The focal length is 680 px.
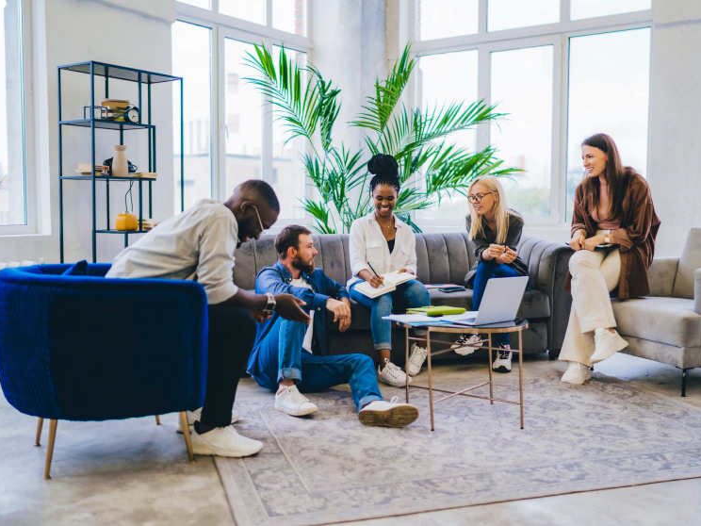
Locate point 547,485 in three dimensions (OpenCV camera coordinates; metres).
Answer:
(0.65, 0.73, 2.23)

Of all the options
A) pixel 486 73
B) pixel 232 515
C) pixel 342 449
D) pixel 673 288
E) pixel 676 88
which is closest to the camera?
pixel 232 515

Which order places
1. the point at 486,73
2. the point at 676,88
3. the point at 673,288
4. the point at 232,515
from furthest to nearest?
the point at 486,73
the point at 676,88
the point at 673,288
the point at 232,515

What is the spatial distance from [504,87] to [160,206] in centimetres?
348

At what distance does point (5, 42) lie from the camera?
181 inches

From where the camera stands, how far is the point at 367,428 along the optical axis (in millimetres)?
2847

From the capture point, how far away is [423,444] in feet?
8.69

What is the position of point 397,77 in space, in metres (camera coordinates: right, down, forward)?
(0.37, -1.48, 5.44)

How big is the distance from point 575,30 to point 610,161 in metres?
2.87

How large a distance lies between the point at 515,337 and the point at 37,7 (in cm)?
381

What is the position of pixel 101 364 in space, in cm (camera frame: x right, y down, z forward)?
(-82, 33, 224)

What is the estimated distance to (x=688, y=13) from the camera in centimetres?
543

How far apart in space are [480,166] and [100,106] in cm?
282

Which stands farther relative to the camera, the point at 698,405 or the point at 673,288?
the point at 673,288

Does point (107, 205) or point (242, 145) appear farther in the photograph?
point (242, 145)

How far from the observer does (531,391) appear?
3440 millimetres

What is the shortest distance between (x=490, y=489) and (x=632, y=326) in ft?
6.11

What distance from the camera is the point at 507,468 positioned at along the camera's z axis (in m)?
2.38

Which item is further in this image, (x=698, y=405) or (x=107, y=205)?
(x=107, y=205)

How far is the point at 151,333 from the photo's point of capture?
2275 mm

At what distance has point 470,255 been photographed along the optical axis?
184 inches

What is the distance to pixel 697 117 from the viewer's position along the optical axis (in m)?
5.48

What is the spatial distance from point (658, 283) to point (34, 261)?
398cm
